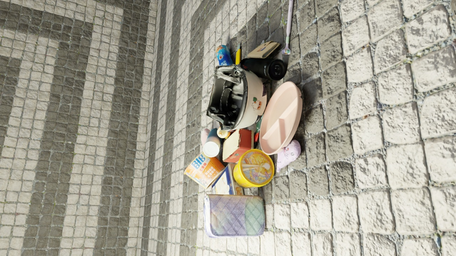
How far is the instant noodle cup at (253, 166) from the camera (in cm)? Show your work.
Edges: (233, 169), (274, 169)
Physical span parallel to the image plane ≈ 13.4 cm
Span in the image = 274 - 233 = 41 px
Focal length ≈ 330 px
Depth = focal length * physical span / span in the image = 330 * 13.4 / 41 = 107.9 cm
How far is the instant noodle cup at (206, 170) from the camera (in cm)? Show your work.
Edges: (214, 157), (196, 182)
Physical span parallel to the image plane ≈ 13.1 cm
Span in the image = sqrt((214 - 196)^2 + (182 - 157)^2) = 31 px
Depth = focal length * physical span / span in the image = 330 * 13.1 / 31 = 139.5 cm
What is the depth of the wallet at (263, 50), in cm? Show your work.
Edges: (247, 57), (279, 43)
Physical span parallel to the image plane ≈ 12.2 cm
Span in the image = sqrt((279 - 247)^2 + (57 - 43)^2) = 35 px
Depth = focal length * physical span / span in the image = 330 * 12.2 / 35 = 115.0 cm
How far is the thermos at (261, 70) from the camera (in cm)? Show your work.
Edges: (240, 66), (286, 70)
Physical span parallel to the image plane ≈ 16.2 cm
Span in the image = sqrt((286 - 240)^2 + (70 - 66)^2) = 46 px
Depth = focal length * physical span / span in the image = 330 * 16.2 / 46 = 116.2 cm
